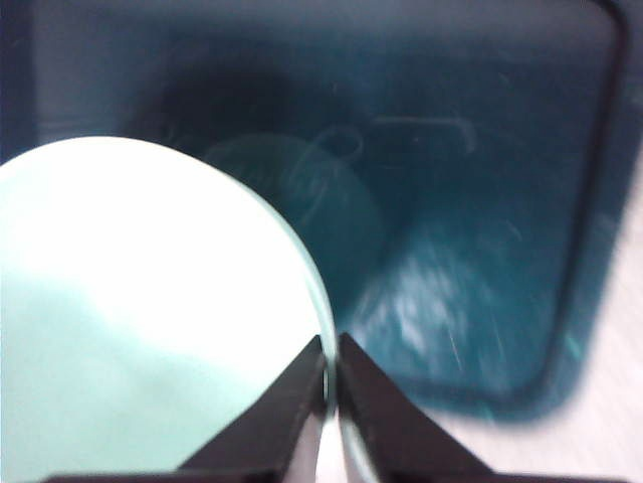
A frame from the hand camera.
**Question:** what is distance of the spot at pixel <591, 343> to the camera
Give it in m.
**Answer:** 0.164 m

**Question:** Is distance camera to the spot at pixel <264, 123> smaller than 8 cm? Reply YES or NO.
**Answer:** NO

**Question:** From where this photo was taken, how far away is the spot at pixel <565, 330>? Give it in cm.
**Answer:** 16.2 cm

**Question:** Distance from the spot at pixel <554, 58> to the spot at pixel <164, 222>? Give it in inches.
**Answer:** 5.3 in

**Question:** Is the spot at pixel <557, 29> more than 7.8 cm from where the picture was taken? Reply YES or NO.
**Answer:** YES

